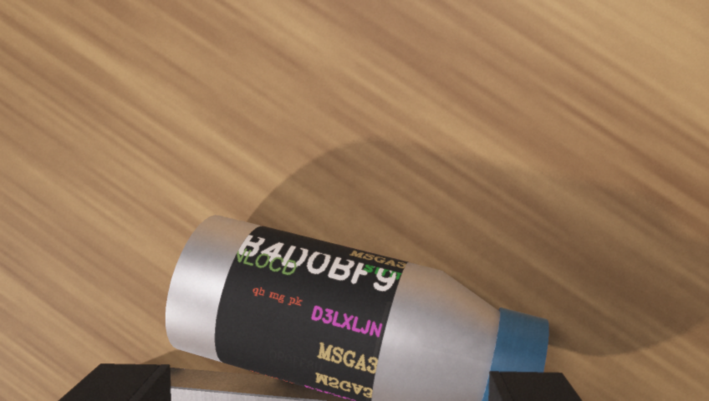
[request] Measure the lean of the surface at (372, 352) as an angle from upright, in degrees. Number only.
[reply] 82
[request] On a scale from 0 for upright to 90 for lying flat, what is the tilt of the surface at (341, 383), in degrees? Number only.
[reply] 67
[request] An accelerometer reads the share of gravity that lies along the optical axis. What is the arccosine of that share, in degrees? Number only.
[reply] 19
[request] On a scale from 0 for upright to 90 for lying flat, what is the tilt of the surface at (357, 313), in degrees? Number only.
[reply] 55
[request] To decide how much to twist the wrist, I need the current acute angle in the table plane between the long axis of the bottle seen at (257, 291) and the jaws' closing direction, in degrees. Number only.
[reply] 10
